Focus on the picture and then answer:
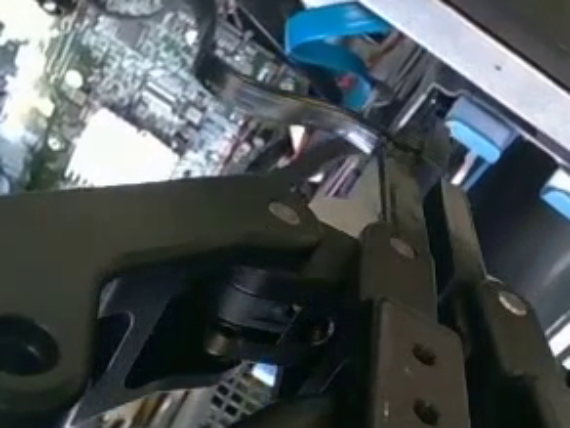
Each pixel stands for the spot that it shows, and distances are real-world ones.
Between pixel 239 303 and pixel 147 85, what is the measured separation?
27.5 centimetres

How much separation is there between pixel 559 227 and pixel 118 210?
0.185 meters

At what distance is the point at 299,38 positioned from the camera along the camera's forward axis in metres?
0.190

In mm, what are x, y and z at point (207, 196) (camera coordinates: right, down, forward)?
(-10, -2, 110)

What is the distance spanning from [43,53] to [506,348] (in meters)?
0.319

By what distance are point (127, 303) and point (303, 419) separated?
0.085ft

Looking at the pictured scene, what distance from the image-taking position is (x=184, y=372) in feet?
0.353

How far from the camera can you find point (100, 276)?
0.087 meters

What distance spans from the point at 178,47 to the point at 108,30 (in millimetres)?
33

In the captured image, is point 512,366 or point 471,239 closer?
point 512,366

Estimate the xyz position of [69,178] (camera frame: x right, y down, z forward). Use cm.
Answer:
(-10.7, -1.8, 40.7)

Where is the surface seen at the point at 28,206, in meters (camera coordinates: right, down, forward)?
(-0.029, -0.001, 0.092)

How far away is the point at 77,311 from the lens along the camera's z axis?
3.18 inches

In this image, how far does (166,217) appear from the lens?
4.02 inches

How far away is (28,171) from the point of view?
1.365ft

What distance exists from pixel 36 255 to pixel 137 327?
0.72 inches

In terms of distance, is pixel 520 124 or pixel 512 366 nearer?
pixel 512 366

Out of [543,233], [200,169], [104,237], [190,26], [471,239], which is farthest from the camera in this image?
[200,169]

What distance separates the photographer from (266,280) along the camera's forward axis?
0.113 m

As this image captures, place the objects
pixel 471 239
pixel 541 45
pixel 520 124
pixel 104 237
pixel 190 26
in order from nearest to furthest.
pixel 104 237 < pixel 471 239 < pixel 541 45 < pixel 520 124 < pixel 190 26

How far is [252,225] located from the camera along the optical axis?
0.364ft

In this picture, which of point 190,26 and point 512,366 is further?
point 190,26

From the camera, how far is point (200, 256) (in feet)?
0.336
